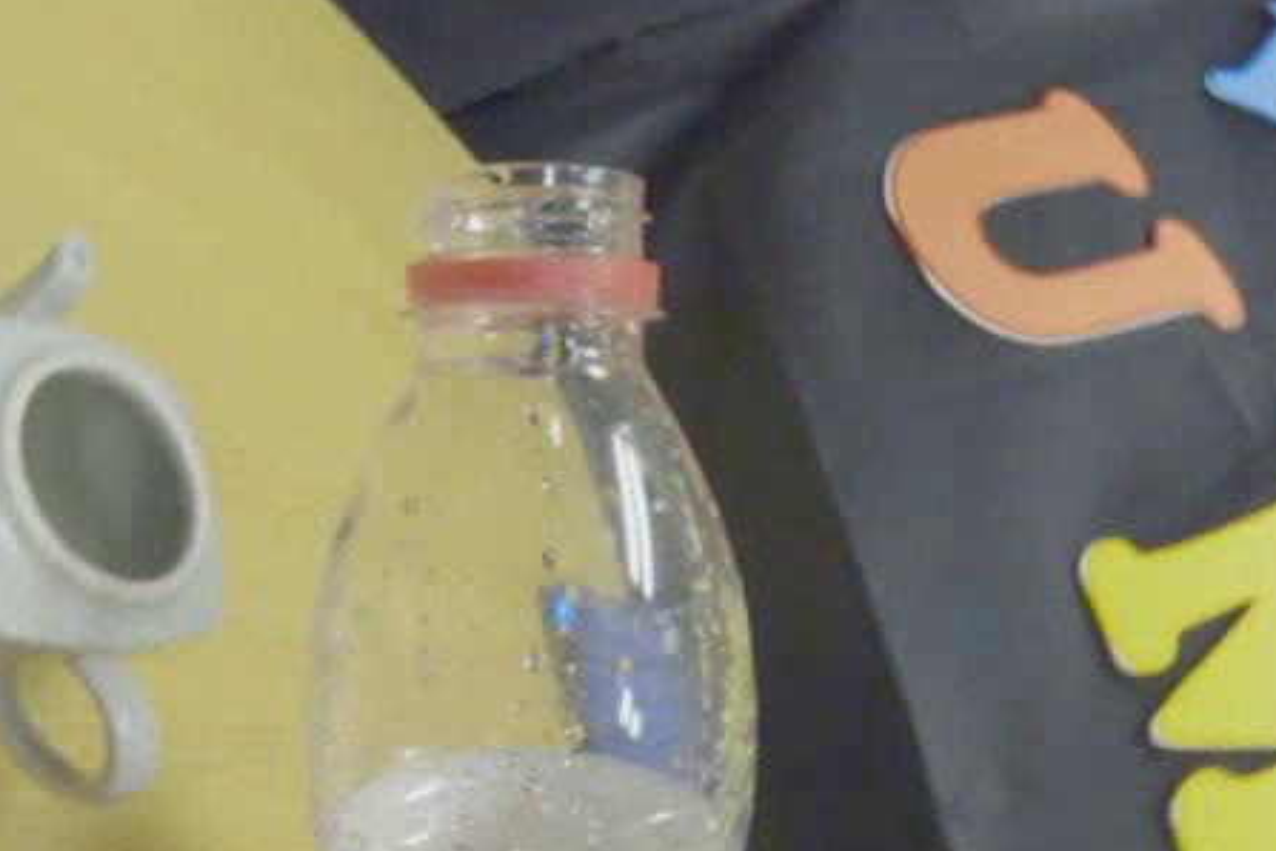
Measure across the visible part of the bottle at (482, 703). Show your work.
Real size: about 5.3 cm
Opposite edges: (315, 703), (752, 703)
Apparent size = 752 - 315 = 437 px
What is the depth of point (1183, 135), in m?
0.757
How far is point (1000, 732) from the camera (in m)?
0.587
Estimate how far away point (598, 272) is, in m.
0.102
